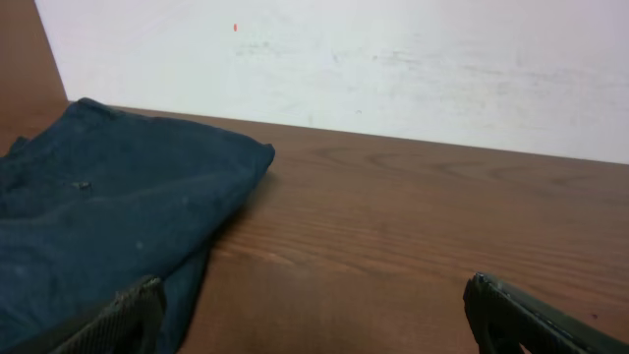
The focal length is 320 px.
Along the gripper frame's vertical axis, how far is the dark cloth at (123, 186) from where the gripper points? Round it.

down by 7 cm

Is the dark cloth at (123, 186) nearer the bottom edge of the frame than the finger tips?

no

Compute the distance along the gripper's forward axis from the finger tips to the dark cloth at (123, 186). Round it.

19 cm

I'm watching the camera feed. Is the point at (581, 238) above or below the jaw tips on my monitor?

above

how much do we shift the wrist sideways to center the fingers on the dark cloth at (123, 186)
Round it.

left by 18 cm

